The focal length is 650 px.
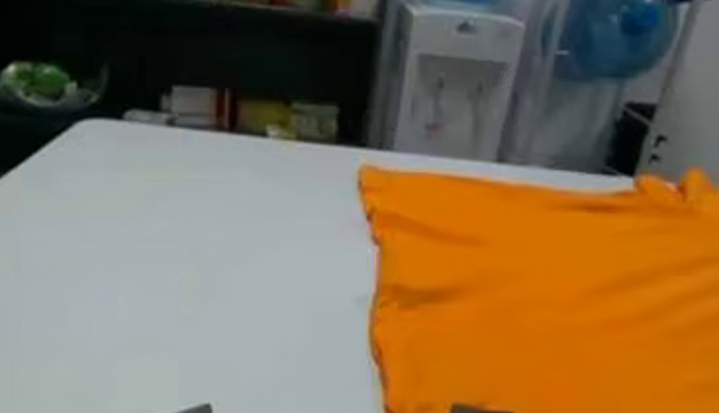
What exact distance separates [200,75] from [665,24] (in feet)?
4.351

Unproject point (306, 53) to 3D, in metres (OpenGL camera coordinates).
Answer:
(-0.172, 0.479, -2.083)

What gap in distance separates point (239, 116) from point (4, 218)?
1570 mm

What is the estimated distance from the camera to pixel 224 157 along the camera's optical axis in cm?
72.3

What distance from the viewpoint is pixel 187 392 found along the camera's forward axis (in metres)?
0.346

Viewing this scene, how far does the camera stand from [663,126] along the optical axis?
7.397 feet

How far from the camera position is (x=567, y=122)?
7.311 ft

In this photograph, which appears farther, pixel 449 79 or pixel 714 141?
pixel 714 141

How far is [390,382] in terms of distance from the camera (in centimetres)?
37.3

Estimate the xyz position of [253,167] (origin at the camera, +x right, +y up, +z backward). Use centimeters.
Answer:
(-11.7, 4.2, -70.7)

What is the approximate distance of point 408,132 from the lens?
183.0cm

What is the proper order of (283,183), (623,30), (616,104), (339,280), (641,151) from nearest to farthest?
(339,280)
(283,183)
(623,30)
(641,151)
(616,104)

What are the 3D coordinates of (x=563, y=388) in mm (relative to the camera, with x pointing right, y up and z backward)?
(124, -112, -395)

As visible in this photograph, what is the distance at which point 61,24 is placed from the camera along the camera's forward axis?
200.8 cm

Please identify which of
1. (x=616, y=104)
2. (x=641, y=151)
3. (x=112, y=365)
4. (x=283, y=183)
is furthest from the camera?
(x=616, y=104)

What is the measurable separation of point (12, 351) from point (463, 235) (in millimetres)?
381

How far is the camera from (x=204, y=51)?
206.3 cm

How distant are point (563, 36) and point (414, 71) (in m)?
0.427

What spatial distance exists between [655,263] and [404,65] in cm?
126.6

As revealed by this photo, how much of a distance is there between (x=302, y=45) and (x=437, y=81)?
516 mm

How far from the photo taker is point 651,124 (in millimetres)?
1894
